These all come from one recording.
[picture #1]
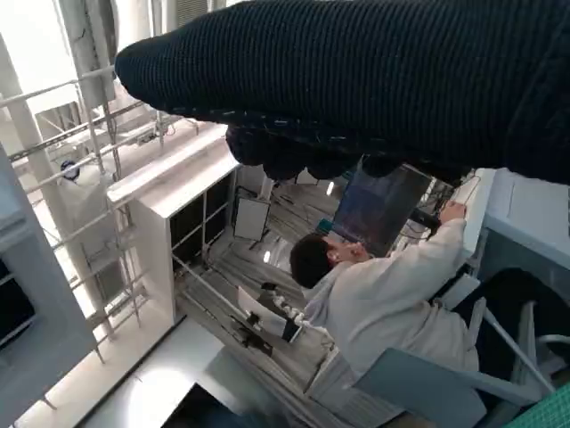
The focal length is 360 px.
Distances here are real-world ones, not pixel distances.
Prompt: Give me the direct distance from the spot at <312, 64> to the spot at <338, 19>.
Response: 9 mm

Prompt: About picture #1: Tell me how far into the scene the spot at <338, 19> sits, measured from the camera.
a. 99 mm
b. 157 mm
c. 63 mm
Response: c

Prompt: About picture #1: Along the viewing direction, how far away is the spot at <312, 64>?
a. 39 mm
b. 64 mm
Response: b

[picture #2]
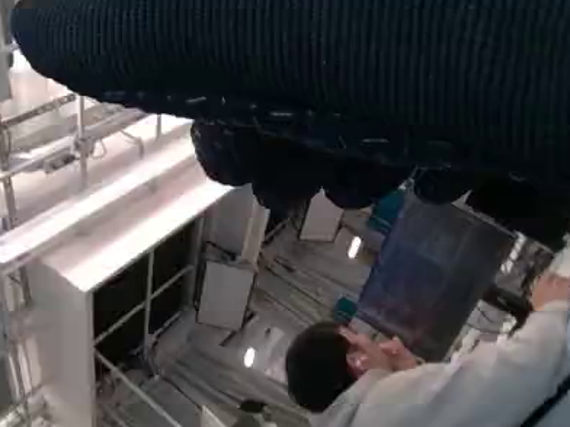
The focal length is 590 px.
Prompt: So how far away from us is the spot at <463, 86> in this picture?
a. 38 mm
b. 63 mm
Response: b

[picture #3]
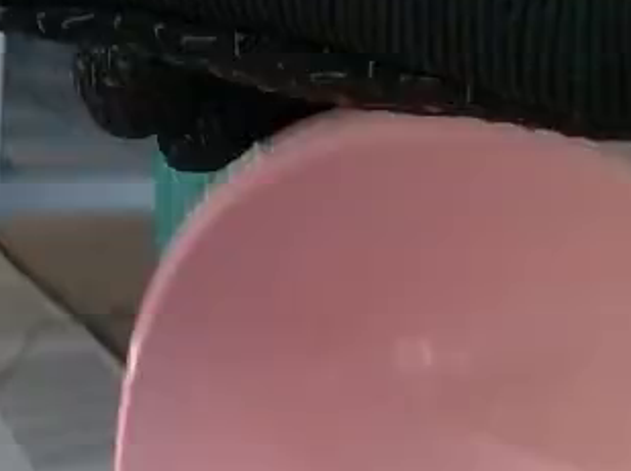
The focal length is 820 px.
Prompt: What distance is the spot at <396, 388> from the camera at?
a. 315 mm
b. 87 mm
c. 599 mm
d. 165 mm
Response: d

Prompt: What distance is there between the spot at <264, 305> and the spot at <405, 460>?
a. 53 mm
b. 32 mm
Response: a

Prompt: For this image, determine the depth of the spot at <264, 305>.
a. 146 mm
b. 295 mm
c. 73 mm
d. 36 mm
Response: a

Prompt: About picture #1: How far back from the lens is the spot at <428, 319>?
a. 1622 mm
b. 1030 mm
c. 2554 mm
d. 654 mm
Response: b

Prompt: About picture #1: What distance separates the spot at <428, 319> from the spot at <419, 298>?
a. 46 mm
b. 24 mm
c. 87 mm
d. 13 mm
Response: c

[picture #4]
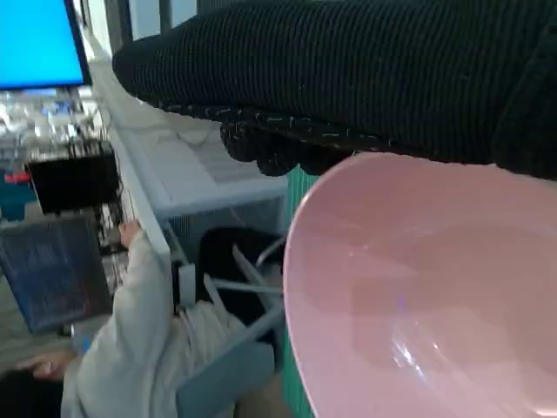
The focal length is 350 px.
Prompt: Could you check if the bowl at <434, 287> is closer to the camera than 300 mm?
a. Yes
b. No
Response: a

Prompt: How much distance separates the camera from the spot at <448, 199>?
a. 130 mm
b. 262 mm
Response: a

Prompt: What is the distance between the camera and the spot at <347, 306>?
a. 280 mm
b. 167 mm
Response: b

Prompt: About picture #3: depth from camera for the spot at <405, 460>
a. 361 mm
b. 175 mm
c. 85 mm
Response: b

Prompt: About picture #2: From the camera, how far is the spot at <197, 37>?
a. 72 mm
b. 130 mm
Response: a

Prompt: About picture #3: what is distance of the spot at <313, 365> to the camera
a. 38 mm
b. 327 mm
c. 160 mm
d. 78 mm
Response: c

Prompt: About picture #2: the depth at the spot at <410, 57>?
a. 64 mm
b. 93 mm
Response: a

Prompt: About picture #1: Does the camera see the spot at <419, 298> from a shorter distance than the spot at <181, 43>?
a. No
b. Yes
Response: a

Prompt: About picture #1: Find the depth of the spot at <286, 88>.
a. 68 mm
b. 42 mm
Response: a

